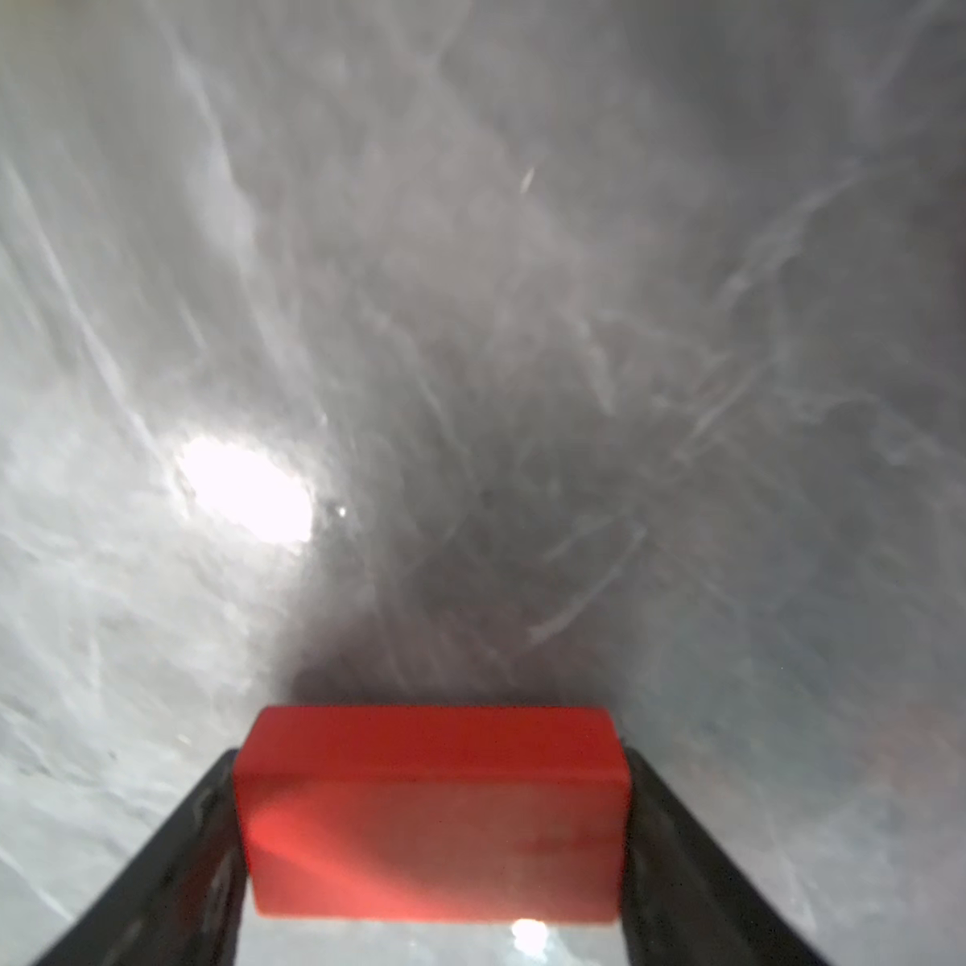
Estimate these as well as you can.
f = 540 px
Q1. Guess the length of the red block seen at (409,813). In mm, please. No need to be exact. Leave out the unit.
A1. 60

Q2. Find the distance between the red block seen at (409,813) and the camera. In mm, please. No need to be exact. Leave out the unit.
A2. 84

